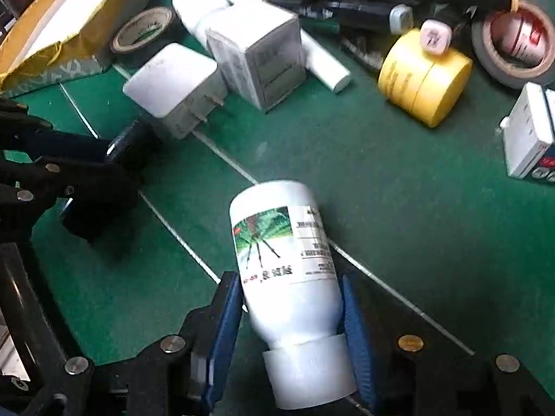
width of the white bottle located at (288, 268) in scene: 3.3 cm
